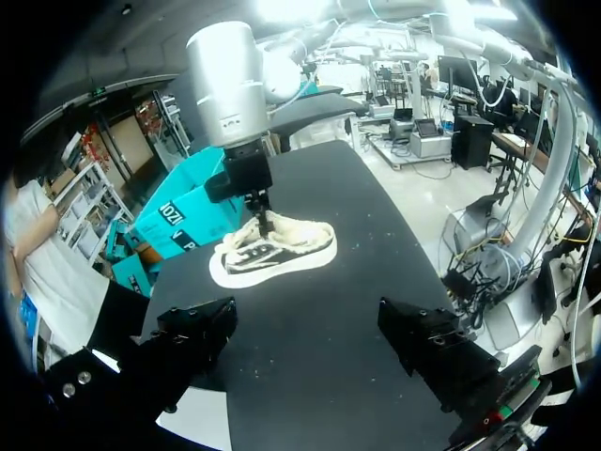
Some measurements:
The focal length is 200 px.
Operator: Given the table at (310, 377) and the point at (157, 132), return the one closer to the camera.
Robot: table at (310, 377)
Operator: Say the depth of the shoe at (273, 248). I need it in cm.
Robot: 31.4
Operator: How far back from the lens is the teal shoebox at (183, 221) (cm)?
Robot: 42.3
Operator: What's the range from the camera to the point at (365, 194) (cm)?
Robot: 47.1
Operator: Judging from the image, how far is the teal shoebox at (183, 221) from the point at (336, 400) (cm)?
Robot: 49.2
